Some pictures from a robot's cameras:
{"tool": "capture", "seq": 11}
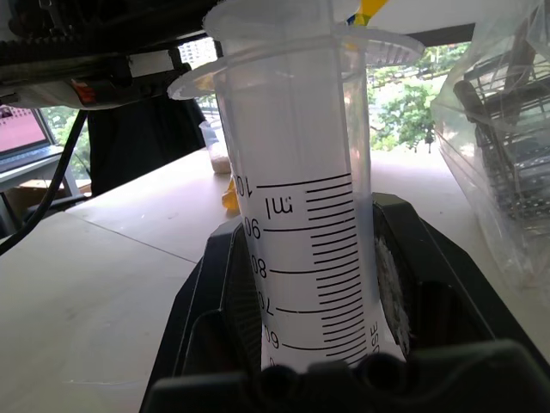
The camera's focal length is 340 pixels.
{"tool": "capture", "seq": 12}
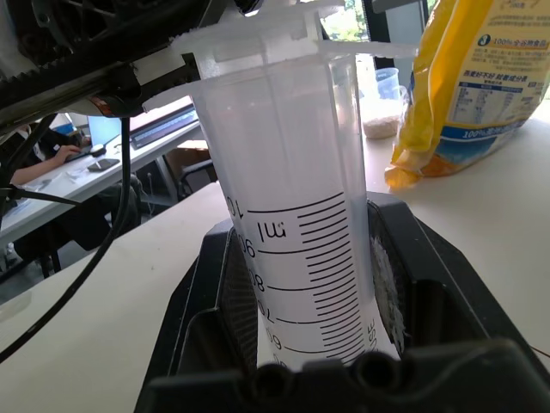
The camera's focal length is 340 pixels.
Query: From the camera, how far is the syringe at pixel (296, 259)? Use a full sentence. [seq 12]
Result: The distance from the camera to the syringe at pixel (296, 259) is 7.4 cm.
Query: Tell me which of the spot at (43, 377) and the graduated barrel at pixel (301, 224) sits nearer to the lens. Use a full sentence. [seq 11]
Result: Looking at the spot at (43, 377) and the graduated barrel at pixel (301, 224), what sits nearer the lens is the graduated barrel at pixel (301, 224).
